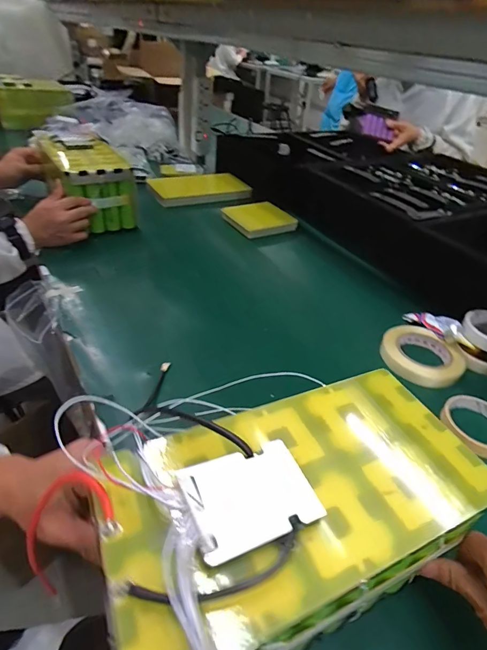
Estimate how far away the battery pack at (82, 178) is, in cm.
83.9
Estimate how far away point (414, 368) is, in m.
0.602
